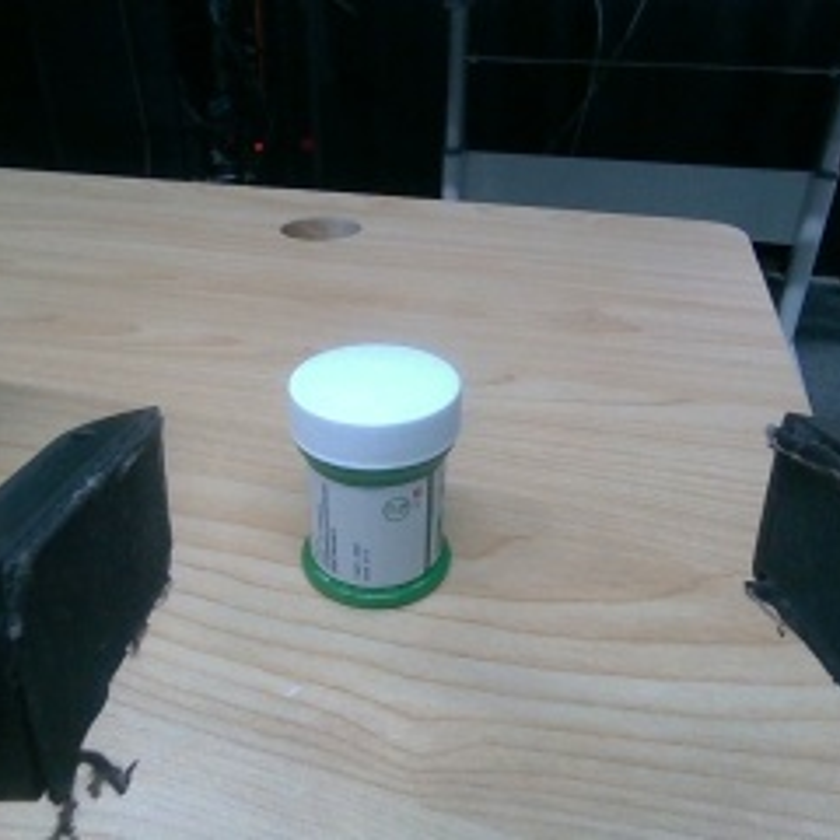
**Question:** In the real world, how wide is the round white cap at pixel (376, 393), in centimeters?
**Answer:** Approximately 3.7 cm.

